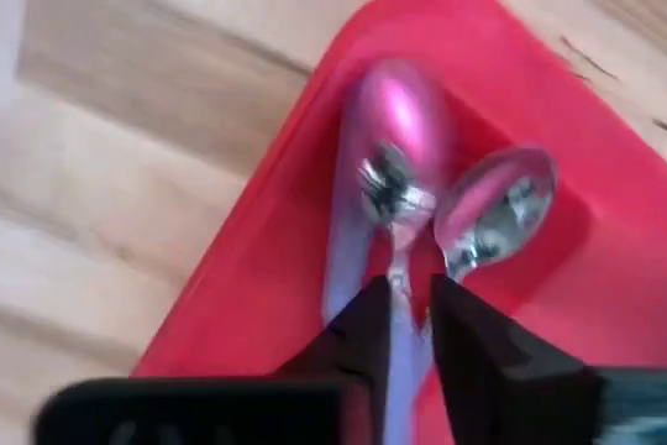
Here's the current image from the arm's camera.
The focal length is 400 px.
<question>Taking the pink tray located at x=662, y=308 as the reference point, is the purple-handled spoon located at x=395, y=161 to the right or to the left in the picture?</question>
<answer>left</answer>
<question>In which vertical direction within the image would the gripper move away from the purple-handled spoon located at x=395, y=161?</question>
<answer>down</answer>
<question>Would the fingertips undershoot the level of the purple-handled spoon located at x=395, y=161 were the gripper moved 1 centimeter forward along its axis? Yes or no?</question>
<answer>yes</answer>
